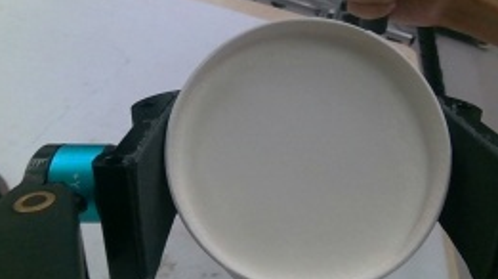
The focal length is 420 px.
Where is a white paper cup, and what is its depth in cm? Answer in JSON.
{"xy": [310, 151], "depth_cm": 8.7}
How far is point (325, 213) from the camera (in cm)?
8.3
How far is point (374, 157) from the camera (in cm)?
8.7
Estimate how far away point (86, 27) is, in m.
0.450
